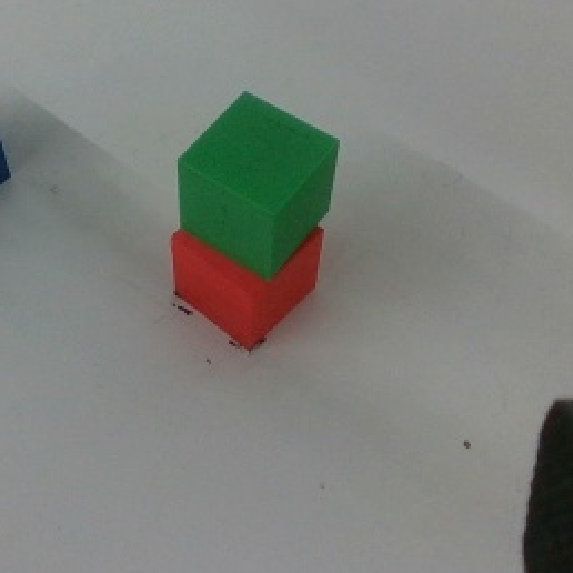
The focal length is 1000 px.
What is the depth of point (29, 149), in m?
0.55
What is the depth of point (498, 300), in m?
0.49
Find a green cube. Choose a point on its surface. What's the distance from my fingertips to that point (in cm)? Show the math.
Where the fingertips would meet: pixel (227, 476), depth ≈ 11.9 cm
Green cube: pixel (256, 165), depth ≈ 40.8 cm
Forward = object depth − fingertip depth = 40.8 − 11.9 = 28.9 cm
Right of the fingertips ≈ 2.8 cm
Down from the fingertips ≈ -4.9 cm
Total distance = √(forward² + right² + down²) = √(28.9² + 2.8² + (-4.9)²) = 29.4 cm
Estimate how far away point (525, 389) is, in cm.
46.3
